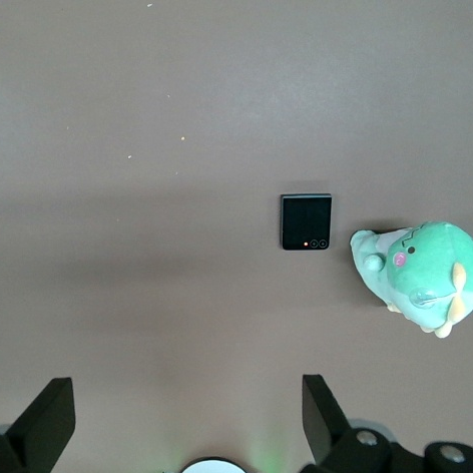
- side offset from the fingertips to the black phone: right by 15 cm
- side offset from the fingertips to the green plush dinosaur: right by 24 cm
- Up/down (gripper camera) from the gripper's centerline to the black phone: up
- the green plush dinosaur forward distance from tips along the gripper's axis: 25 cm
